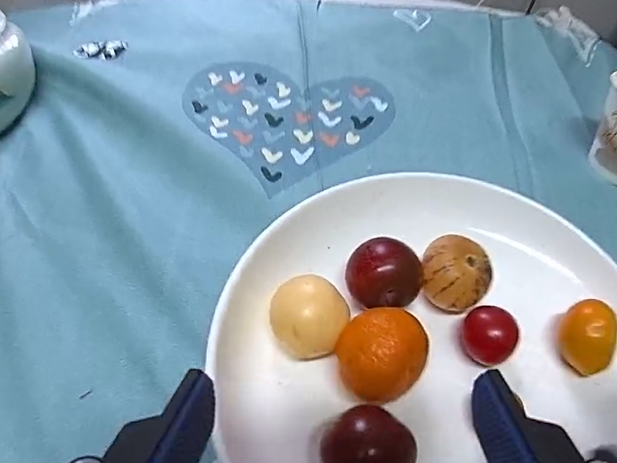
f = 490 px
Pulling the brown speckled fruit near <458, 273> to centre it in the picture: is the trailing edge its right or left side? Right
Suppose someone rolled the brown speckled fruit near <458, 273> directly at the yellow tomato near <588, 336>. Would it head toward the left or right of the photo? Right
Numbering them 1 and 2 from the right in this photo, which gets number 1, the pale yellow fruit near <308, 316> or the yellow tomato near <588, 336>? The yellow tomato
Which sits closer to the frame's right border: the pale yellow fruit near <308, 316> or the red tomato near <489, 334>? The red tomato
